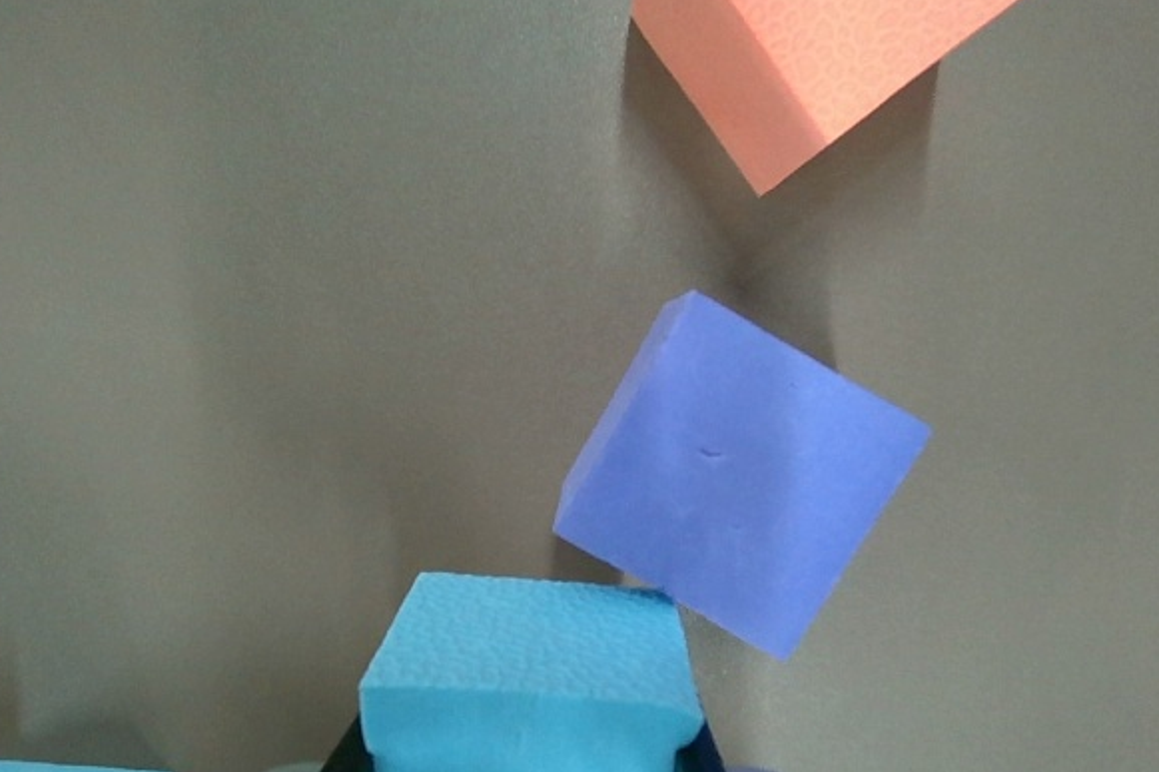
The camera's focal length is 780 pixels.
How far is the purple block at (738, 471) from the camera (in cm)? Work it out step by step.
True size: about 5.9 cm
Edge pixels: (667, 593), (806, 355)
Size in the image = sqrt((806 - 667)^2 + (593 - 355)^2) = 276 px
Distance = focal length * true size / size in the image = 780 * 5.9 / 276 = 16.7 cm
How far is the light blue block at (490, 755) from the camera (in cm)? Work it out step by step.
True size: about 5.1 cm
Edge pixels: (374, 753), (673, 760)
Size in the image = sqrt((673 - 374)^2 + (760 - 753)^2) = 299 px
Distance = focal length * true size / size in the image = 780 * 5.1 / 299 = 13.3 cm
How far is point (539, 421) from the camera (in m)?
0.224
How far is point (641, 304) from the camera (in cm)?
21.8
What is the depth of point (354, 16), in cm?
20.6
